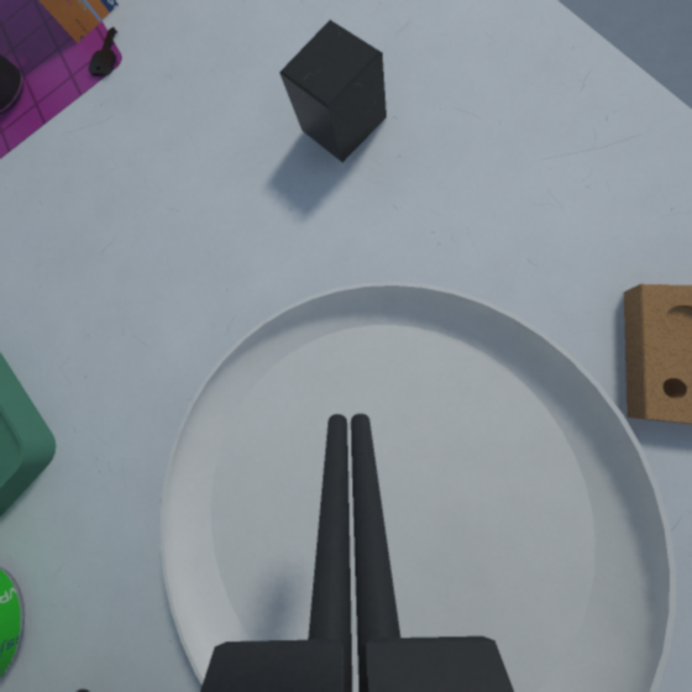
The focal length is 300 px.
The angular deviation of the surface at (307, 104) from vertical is 0 degrees.
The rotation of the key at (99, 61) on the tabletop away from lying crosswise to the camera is 79 degrees.
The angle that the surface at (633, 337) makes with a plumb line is 0 degrees.
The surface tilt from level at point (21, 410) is 90 degrees.
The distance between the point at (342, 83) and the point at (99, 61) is 25.3 centimetres.
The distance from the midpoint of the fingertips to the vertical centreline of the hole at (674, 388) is 14.0 centimetres.
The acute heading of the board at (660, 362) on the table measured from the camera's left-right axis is 84 degrees.
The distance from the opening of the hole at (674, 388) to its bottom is 0.9 centimetres.
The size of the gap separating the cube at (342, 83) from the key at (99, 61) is 19.5 centimetres.
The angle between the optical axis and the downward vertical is 14 degrees.
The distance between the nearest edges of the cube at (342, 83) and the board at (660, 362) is 17.7 centimetres.
